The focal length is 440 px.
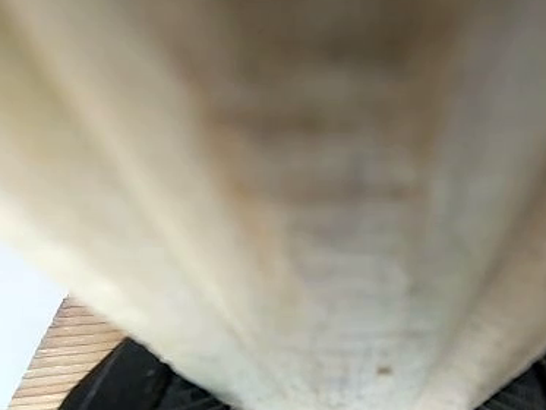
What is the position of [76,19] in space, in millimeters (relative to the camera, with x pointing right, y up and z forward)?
(-15, 14, 38)

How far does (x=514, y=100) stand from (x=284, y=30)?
19 mm

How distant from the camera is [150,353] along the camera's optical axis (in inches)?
2.62

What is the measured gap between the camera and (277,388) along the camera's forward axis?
6.6cm

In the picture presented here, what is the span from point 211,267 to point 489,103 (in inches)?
1.29

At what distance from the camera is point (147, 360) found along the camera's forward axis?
0.215 ft

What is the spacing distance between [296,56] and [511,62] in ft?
0.055

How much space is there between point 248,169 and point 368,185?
0.011 m

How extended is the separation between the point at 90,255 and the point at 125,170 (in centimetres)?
1.4

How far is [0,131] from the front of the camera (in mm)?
45

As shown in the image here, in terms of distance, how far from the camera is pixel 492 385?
6.3 centimetres

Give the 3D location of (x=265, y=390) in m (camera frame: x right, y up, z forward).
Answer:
(-0.001, -0.028, 0.067)

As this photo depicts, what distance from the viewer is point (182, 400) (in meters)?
0.065

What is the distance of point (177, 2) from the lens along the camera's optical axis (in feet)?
0.115

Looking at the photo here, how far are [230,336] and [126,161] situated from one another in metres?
0.027

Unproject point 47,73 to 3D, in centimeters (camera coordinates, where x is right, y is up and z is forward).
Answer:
(-1.8, 1.1, 4.1)

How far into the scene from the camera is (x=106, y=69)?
39 millimetres

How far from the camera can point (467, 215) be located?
0.041m
